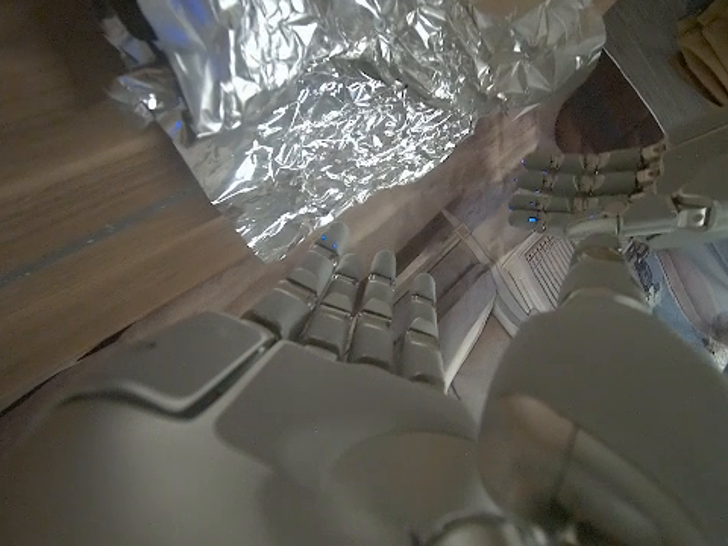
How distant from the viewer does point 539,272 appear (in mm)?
686

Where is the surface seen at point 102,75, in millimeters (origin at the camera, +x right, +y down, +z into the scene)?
(-126, -89, 182)

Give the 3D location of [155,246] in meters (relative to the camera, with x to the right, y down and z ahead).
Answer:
(-0.202, -0.023, 0.355)

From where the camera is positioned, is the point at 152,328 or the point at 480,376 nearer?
the point at 152,328

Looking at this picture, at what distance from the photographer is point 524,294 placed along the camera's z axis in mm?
670

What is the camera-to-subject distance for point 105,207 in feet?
0.860

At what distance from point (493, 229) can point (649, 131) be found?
66.4 cm

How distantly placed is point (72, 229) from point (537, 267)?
0.716m

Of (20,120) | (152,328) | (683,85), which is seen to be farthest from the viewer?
(683,85)

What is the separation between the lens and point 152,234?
1.093 feet

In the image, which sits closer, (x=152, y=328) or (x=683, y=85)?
(x=152, y=328)

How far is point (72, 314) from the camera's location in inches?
14.35

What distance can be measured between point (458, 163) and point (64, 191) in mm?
649

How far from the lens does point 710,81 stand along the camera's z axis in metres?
1.319

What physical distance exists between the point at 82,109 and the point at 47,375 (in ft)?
1.331

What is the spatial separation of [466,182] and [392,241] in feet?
0.701

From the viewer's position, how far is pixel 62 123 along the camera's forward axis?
0.191 m

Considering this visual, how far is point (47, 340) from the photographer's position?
1.232ft

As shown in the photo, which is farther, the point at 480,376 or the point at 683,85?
the point at 683,85

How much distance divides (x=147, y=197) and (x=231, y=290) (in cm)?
29.3

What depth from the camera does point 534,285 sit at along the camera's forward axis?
679mm

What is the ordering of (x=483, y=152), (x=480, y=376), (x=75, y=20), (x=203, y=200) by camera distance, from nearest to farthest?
(x=75, y=20) → (x=203, y=200) → (x=480, y=376) → (x=483, y=152)

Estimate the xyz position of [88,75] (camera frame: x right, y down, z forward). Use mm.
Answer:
(-129, -87, 178)
